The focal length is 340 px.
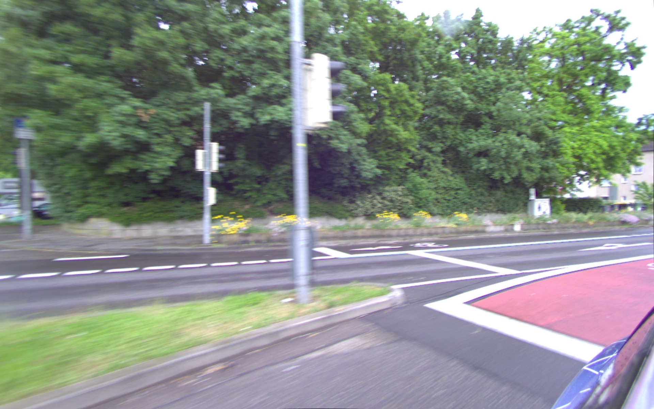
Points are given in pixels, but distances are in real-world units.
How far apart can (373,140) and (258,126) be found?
9464 millimetres

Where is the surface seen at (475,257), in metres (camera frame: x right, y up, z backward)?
(4.11, -1.47, -9.08)

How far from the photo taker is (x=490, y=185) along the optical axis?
25.1m

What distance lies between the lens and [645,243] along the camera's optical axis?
40.9ft

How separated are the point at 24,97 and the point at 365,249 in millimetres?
10704

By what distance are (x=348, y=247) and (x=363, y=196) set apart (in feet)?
22.5

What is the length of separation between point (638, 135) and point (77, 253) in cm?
3473

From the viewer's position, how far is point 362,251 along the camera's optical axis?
9995 millimetres

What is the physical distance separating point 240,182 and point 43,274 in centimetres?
829

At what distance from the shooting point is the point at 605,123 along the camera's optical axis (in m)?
23.0

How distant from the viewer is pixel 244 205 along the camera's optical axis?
14.4 m

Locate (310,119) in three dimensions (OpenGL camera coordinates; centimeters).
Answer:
(-17, 109, -471)

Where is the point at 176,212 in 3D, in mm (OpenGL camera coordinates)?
(-5549, -448, -12833)

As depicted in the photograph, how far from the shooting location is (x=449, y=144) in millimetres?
21106

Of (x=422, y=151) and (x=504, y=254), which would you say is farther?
(x=422, y=151)

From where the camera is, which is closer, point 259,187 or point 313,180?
point 259,187

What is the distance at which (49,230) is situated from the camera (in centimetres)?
1388

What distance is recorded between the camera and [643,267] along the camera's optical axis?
7.75m

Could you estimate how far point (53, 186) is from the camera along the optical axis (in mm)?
12183

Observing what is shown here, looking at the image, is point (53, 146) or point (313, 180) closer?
point (53, 146)

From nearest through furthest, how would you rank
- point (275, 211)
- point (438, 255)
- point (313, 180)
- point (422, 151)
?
point (438, 255), point (275, 211), point (313, 180), point (422, 151)

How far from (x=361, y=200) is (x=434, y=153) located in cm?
568

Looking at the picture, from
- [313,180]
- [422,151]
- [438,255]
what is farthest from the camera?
[422,151]
